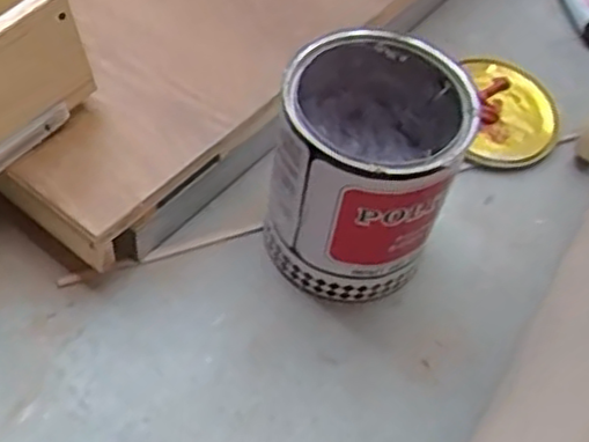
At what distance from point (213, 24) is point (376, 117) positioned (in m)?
0.233

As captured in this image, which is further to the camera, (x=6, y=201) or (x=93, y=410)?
(x=6, y=201)

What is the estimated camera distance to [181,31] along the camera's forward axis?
89.1 centimetres

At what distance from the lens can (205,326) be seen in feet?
2.397

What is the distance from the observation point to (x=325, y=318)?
0.760 metres

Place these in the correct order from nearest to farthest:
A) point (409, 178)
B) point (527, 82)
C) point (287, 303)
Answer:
point (409, 178) → point (287, 303) → point (527, 82)

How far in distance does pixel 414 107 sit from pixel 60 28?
32.0cm

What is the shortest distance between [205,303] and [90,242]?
0.125 metres

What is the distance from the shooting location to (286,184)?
699mm

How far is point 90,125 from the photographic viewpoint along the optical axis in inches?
29.58

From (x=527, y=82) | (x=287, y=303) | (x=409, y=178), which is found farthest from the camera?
(x=527, y=82)

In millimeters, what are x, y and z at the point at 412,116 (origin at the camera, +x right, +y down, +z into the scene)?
(108, -96, 734)

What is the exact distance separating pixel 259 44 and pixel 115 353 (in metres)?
0.341

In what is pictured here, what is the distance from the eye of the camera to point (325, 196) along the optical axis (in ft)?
2.145

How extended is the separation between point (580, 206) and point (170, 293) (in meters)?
0.404

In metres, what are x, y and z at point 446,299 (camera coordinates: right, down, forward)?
(0.147, 0.076, 0.781)

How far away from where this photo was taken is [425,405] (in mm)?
704

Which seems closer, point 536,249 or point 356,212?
point 356,212

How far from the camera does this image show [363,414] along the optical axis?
0.695 meters

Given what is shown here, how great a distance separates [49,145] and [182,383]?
0.256 meters

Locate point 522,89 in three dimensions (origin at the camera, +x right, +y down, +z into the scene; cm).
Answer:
(24.9, -14.4, 88.1)

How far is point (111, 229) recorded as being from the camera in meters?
0.695

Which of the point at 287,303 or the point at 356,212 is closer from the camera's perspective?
the point at 356,212
